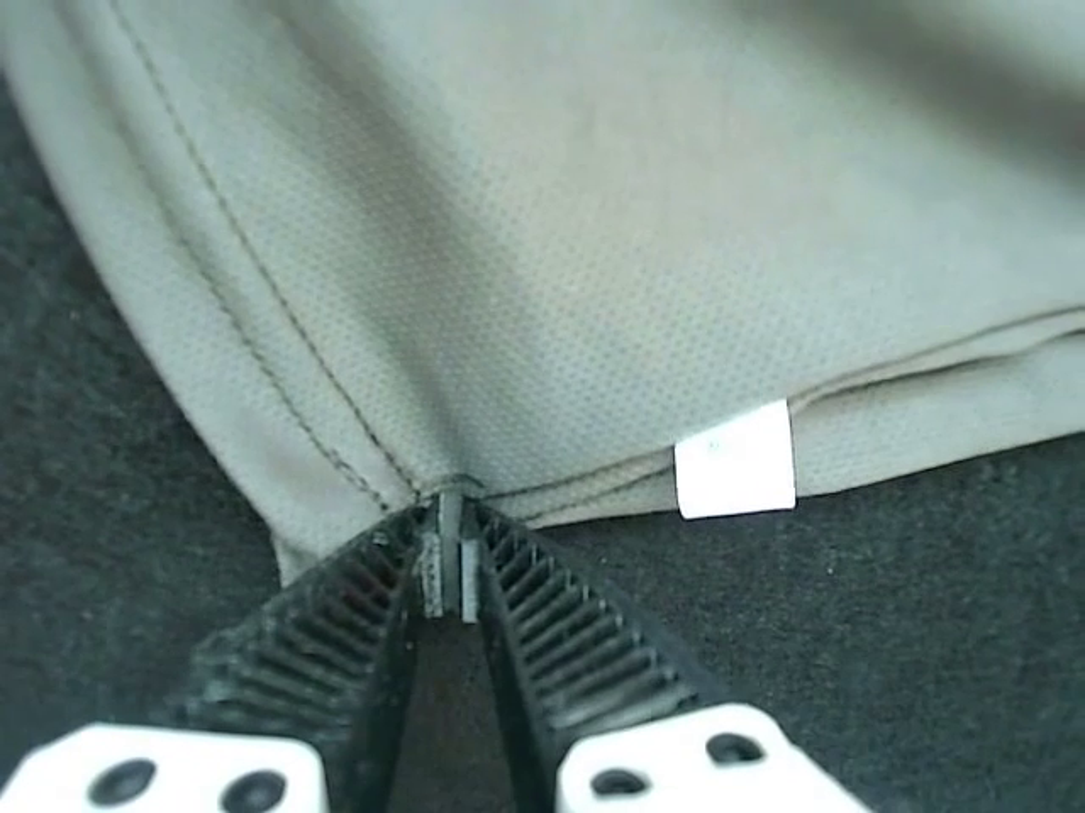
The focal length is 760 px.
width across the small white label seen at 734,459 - 0.025 m
